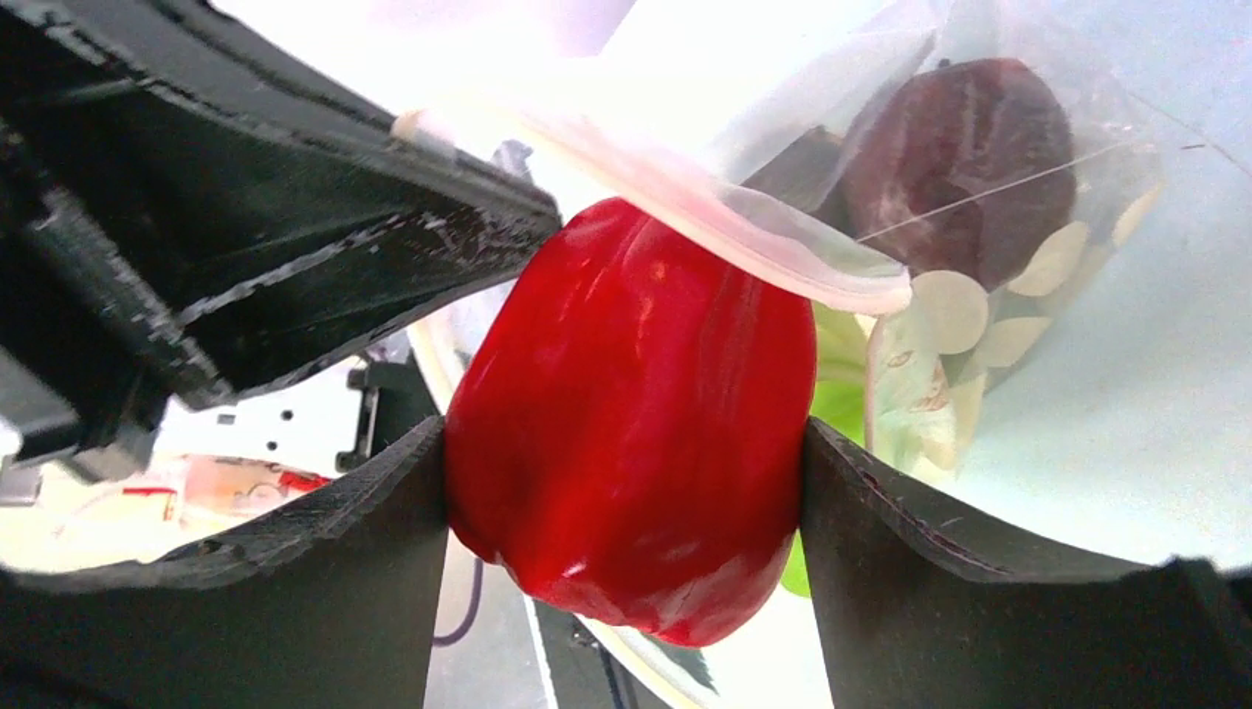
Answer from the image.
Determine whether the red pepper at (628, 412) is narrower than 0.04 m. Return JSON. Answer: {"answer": false}
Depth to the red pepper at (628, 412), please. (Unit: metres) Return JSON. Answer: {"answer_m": 0.111}
